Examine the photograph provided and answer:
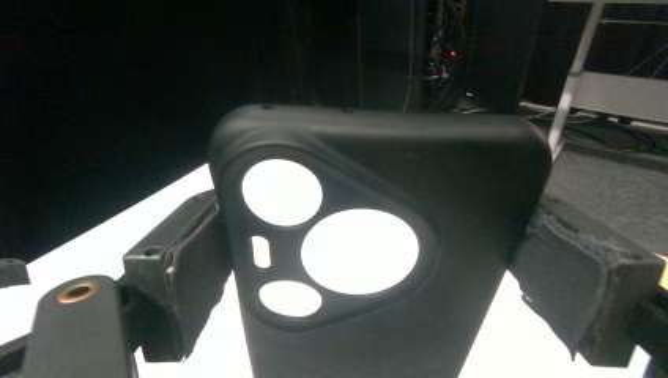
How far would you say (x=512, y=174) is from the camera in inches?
2.89

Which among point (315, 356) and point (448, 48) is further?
point (448, 48)

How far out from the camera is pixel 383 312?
9.0cm

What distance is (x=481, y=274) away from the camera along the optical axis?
0.279 feet

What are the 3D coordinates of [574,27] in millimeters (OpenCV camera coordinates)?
(1113, -745, 1562)

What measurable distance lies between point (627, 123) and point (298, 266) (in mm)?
2162

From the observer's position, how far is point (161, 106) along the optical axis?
101.3 centimetres

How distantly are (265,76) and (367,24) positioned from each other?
1.498 feet

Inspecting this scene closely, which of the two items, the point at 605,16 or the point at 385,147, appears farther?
the point at 605,16

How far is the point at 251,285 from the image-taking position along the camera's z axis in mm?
88

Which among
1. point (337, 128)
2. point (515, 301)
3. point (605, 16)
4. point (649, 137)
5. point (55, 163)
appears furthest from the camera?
point (649, 137)

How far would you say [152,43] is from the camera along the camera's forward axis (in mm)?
942

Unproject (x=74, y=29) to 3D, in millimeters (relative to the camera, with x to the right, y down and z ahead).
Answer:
(-588, -365, 774)

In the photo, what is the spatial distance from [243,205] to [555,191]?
1597 millimetres

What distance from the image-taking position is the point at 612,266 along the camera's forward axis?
0.203 feet

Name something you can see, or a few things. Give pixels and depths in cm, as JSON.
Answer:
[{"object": "black phone case", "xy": [378, 243], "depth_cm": 8.0}]

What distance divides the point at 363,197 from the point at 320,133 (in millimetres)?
17

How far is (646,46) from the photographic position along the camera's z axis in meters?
1.33
